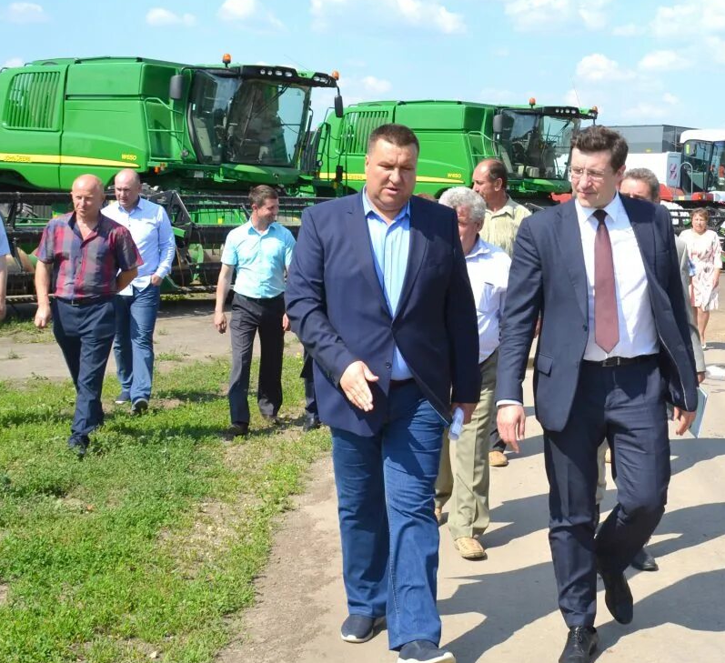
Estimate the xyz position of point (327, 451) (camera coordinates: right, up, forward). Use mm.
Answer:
(-260, -876, 8424)

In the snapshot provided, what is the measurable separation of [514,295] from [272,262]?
4.45m

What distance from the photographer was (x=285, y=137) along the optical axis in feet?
66.1

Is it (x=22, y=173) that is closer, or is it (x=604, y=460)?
(x=604, y=460)

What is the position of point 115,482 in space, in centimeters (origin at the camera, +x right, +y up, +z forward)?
(-153, -93, 710)

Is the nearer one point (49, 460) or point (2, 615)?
point (2, 615)

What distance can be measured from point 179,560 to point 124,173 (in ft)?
15.5

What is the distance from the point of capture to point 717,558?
19.4 ft

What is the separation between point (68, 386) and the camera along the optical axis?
10605mm

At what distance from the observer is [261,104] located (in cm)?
1964

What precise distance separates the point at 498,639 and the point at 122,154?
15236 mm

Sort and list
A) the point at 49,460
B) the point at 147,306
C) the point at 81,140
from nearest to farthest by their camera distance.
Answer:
the point at 49,460, the point at 147,306, the point at 81,140

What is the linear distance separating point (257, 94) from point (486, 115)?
247 inches

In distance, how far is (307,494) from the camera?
722 cm

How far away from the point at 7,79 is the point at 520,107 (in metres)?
10.5

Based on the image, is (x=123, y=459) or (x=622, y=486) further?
(x=123, y=459)

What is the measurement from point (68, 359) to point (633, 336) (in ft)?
15.8

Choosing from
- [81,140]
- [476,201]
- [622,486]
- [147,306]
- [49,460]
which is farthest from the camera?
[81,140]

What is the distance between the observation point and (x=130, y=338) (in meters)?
9.80

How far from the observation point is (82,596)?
5.05 metres

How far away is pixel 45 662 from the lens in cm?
433

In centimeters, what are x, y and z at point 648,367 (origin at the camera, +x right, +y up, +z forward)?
(112, -14, 456)

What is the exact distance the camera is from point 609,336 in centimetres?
446
